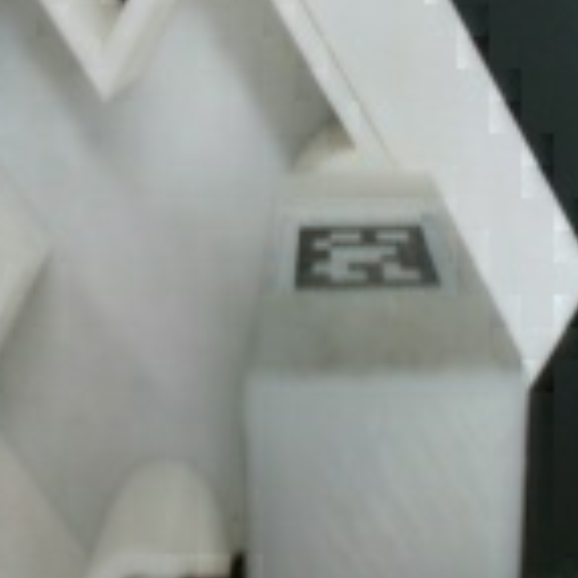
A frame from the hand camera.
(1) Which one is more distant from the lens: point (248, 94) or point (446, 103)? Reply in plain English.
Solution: Point (248, 94) lies farther out.
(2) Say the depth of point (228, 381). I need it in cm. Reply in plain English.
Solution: About 16.6 cm from the camera.
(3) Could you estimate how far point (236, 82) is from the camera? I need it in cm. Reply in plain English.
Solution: 15.5 cm from the camera.
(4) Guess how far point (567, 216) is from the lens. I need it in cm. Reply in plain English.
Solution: About 15.9 cm.
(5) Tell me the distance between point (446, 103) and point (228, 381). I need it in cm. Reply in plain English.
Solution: Estimated: 7.1 cm.
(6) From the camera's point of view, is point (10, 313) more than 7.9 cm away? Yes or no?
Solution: Yes
